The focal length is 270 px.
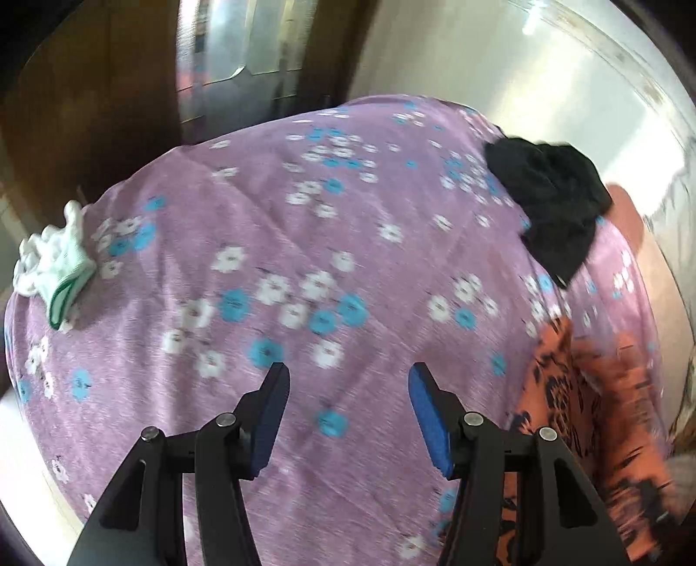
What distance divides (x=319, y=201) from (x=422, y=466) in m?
0.25

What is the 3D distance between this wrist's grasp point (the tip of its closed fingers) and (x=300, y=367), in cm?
4.8

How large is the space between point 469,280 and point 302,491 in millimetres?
240

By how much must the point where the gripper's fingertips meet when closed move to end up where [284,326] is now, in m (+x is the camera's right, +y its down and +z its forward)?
(-0.042, -0.016, 0.047)

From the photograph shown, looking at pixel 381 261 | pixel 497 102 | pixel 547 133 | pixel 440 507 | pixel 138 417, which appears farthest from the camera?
pixel 497 102

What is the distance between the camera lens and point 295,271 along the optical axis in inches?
7.97

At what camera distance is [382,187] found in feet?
0.96

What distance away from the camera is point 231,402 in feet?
0.47

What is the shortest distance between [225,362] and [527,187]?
455 millimetres

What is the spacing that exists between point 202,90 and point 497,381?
2.548 ft

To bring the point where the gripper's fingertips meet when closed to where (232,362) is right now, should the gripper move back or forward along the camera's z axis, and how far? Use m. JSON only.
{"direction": "forward", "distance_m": 0.024}

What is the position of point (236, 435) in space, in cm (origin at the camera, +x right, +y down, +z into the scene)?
(-3.2, 4.0, 6.6)

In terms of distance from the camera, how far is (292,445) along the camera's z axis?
0.461 ft

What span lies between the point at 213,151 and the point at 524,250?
43.5 cm

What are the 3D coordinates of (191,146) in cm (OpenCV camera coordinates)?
(-20.2, -19.8, 26.1)

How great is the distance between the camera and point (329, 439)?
0.15 metres

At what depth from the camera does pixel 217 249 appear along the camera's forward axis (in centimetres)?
19.0

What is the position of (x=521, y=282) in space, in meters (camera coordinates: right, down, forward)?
(0.219, -0.022, 0.285)

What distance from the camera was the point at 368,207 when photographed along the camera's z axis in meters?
0.27

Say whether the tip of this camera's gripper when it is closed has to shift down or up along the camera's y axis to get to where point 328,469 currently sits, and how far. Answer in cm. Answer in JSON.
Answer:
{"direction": "down", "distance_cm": 6.8}

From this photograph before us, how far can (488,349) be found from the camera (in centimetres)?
21.9

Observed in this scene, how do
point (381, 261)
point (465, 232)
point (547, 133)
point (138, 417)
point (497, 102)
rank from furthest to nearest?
point (497, 102) > point (547, 133) > point (465, 232) > point (381, 261) > point (138, 417)

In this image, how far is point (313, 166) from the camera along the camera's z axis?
0.913 feet

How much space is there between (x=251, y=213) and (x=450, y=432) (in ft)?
0.73

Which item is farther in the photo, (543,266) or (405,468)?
(543,266)

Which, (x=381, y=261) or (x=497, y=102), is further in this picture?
(x=497, y=102)

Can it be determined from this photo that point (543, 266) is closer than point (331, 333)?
No
